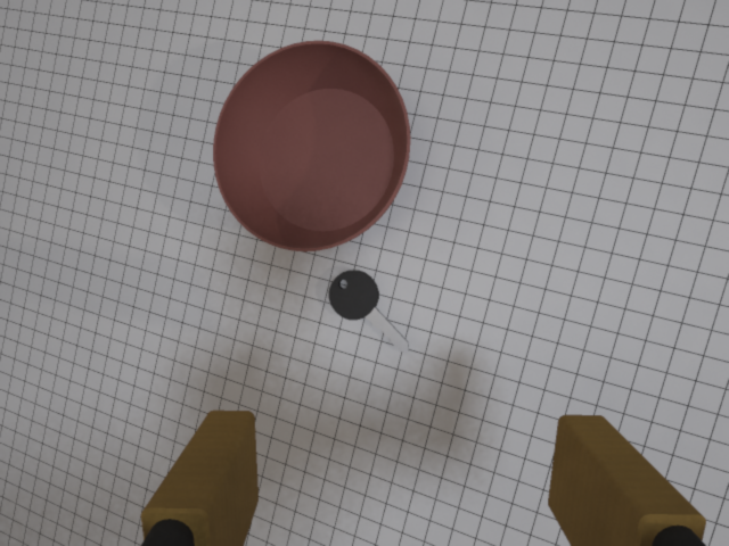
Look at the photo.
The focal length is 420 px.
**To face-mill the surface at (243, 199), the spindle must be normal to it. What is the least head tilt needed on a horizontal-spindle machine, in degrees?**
21°

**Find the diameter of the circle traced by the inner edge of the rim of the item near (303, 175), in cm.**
7.6 cm

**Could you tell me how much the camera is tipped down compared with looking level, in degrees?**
76°

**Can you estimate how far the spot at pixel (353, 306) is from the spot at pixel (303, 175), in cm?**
6.0 cm

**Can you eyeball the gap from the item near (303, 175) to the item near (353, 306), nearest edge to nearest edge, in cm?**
1.5 cm

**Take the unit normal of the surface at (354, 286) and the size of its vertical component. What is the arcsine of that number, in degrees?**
90°

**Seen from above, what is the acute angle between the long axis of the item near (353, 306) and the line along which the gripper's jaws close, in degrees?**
28°

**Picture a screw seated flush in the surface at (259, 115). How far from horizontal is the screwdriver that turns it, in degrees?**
28°

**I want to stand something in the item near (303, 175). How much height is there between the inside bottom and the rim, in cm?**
2.0 cm

